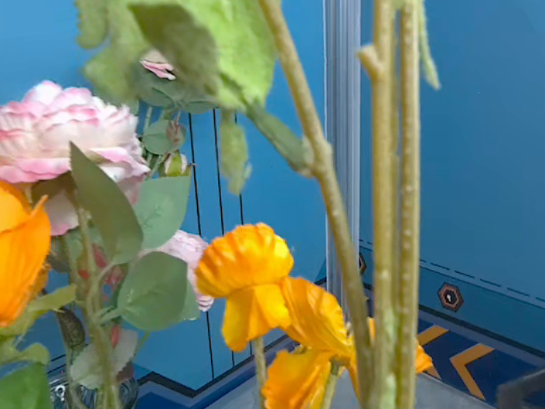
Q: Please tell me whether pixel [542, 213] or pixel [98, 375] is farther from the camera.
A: That would be pixel [542, 213].
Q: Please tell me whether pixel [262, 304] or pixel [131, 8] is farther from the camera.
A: That would be pixel [262, 304].
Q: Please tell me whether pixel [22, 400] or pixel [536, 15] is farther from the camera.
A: That would be pixel [536, 15].
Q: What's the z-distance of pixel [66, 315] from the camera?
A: About 264mm.
